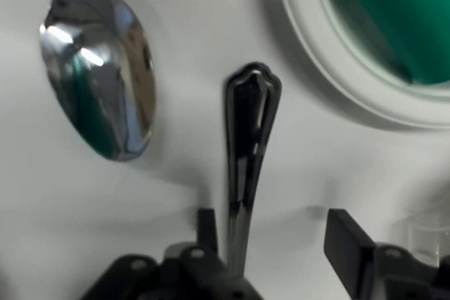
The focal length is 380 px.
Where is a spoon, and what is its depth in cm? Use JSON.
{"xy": [100, 78], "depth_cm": 12.4}
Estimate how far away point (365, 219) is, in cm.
18.7
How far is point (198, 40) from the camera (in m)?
0.147
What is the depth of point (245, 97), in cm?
15.5
